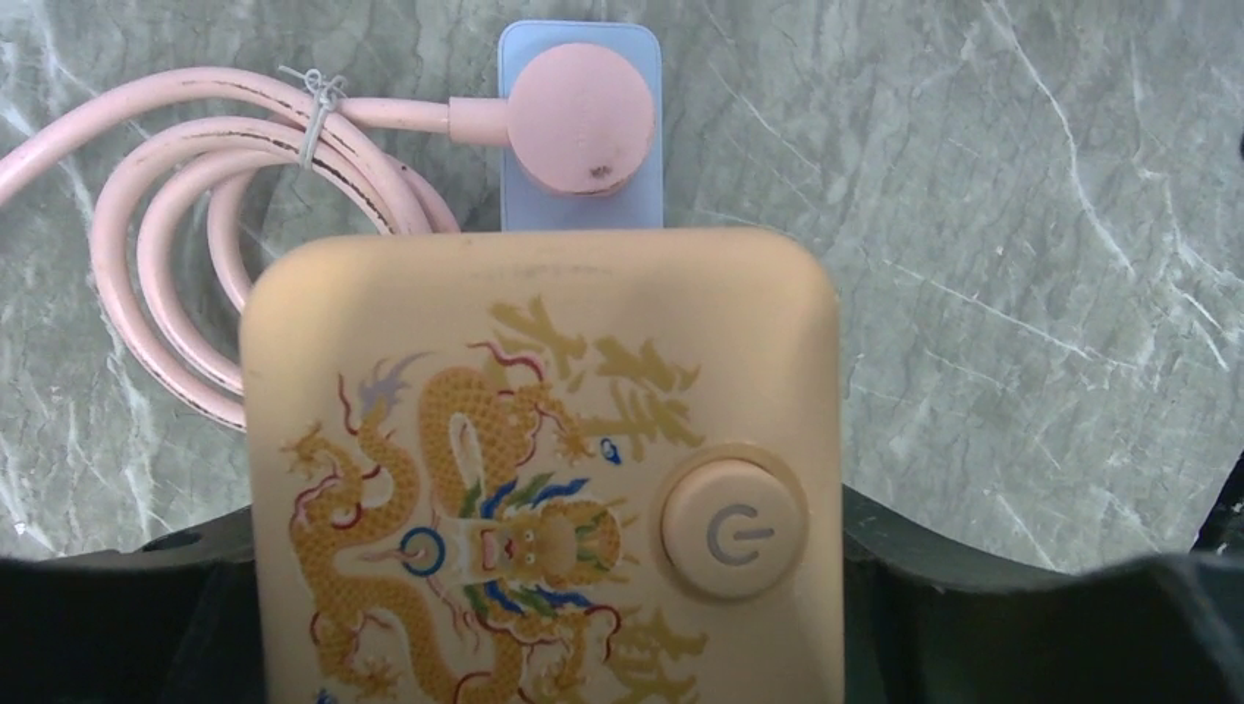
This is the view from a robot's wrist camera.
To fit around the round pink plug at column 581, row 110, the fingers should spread 36 mm.
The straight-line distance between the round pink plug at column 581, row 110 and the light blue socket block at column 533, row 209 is 32 mm.
